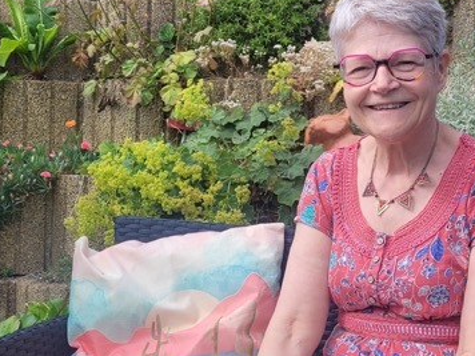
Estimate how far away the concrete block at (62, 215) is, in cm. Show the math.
Endpoints: (76, 174), (49, 269)
Physical size ≈ 42.3 cm
Apparent size = sqrt((76 - 49)^2 + (269 - 174)^2) = 99 px
Focal length ≈ 970 px
Distance = focal length * physical size / apparent size = 970 * 42.3 / 99 = 414.5 cm
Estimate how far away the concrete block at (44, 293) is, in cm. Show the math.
Endpoints: (14, 293), (68, 293)
Physical size ≈ 21.2 cm
Apparent size = 68 - 14 = 54 px
Distance = focal length * physical size / apparent size = 970 * 21.2 / 54 = 380.8 cm
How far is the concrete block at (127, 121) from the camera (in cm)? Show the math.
Endpoints: (81, 120), (162, 129)
Physical size ≈ 38.7 cm
Apparent size = sqrt((162 - 81)^2 + (129 - 120)^2) = 81 px
Distance = focal length * physical size / apparent size = 970 * 38.7 / 81 = 463.4 cm
